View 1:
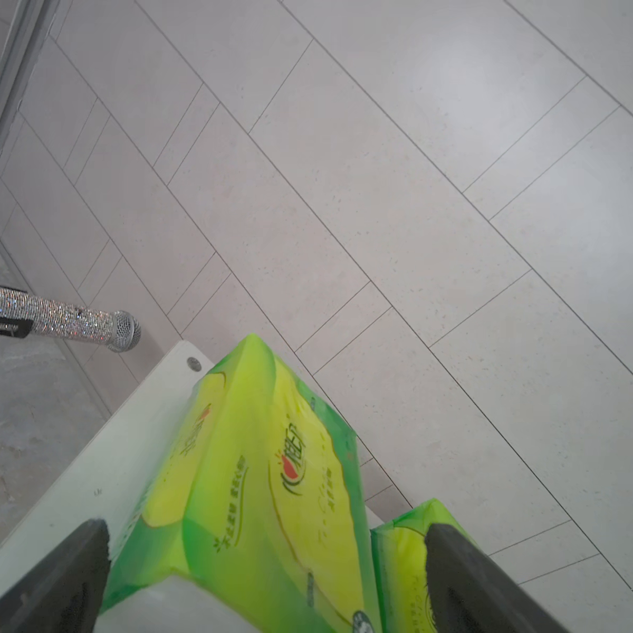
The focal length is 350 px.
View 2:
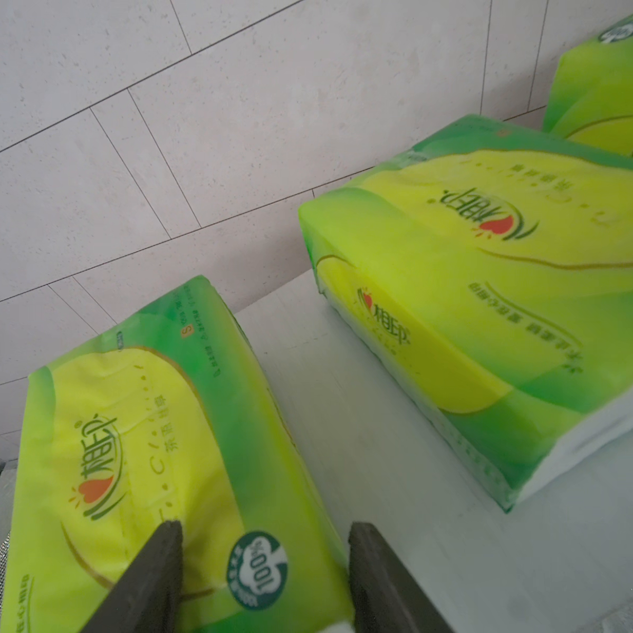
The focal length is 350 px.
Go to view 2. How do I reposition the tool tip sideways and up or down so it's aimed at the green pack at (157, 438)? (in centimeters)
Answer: left 3.7 cm / up 0.6 cm
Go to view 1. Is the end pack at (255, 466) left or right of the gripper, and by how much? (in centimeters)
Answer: left 0.5 cm
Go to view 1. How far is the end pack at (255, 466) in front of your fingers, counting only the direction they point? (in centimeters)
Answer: about 4.0 cm
